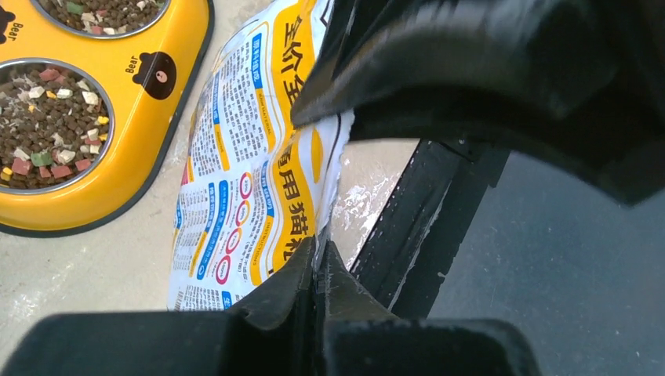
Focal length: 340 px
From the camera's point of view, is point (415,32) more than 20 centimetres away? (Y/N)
N
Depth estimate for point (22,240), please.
34.2 centimetres
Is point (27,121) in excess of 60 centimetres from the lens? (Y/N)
N
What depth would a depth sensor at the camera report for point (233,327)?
3.6 centimetres
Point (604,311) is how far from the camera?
47.0 centimetres
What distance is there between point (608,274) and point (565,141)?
54.9 centimetres
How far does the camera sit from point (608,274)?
48.4 centimetres
